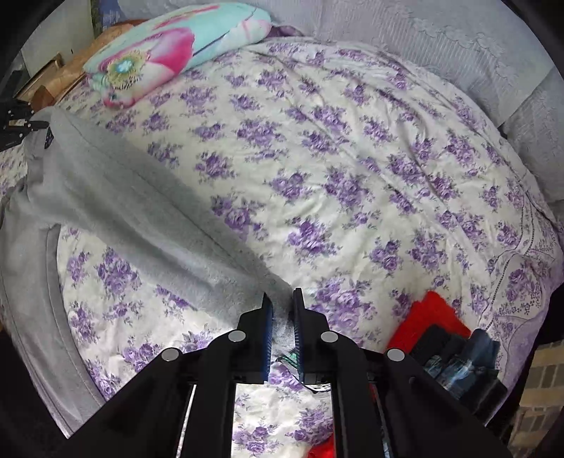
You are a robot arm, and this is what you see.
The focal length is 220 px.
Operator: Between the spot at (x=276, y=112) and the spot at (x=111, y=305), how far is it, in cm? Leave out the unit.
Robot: 39.7
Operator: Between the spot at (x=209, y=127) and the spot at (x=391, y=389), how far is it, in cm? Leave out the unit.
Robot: 37.8
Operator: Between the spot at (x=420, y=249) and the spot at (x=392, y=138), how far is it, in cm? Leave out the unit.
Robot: 20.6
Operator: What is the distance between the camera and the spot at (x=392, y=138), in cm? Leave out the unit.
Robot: 33.3
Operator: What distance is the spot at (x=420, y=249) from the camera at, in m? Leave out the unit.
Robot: 0.285
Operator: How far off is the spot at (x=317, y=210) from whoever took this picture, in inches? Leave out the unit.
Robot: 11.0
